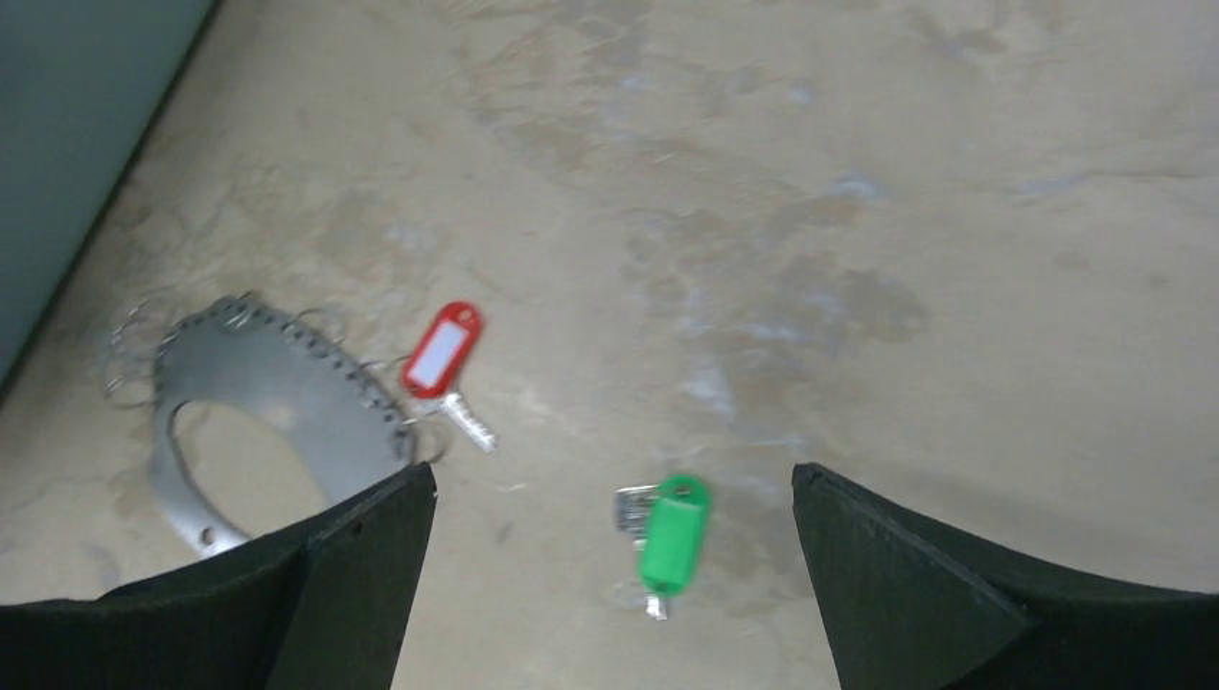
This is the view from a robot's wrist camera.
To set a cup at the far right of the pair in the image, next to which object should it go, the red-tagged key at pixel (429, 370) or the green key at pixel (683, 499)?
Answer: The green key.
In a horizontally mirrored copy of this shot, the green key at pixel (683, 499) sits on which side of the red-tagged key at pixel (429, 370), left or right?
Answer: Left.
